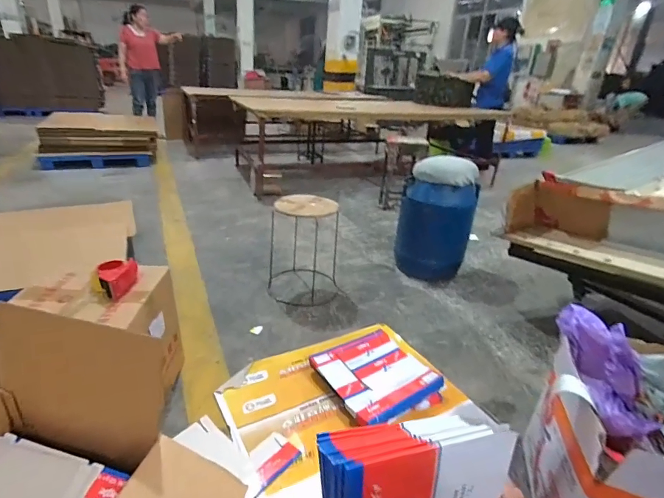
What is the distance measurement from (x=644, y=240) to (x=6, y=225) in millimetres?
2662

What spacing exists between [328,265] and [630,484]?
4.848ft

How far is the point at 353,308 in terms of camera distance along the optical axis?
1.750 metres

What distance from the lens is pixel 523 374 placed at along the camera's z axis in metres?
1.459

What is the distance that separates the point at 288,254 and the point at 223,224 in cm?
59.0

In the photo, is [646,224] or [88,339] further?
[646,224]

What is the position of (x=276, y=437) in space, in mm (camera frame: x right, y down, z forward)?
(-167, 557, 1118)

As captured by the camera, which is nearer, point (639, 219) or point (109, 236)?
point (639, 219)

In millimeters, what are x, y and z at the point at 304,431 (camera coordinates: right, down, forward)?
(-89, 555, 1154)

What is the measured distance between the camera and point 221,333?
1.537 meters

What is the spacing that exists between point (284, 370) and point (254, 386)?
0.416ft

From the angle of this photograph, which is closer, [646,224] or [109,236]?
[646,224]

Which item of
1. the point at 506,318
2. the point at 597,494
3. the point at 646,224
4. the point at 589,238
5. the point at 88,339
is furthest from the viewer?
the point at 506,318

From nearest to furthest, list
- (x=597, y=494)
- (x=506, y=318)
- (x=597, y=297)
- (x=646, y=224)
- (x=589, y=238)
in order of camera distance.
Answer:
(x=597, y=494) < (x=646, y=224) < (x=589, y=238) < (x=506, y=318) < (x=597, y=297)

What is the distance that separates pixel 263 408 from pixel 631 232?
1402 millimetres

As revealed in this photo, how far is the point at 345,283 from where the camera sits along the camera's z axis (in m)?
1.961

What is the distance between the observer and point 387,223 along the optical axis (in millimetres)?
2807

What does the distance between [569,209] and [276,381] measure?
1308 millimetres

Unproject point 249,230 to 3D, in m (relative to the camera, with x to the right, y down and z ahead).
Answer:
(-0.525, -0.116, 2.370)

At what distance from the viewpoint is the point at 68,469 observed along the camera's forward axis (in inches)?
26.29

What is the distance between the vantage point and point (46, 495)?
2.058 feet

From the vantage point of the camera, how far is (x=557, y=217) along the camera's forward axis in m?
1.632

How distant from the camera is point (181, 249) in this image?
7.256 ft
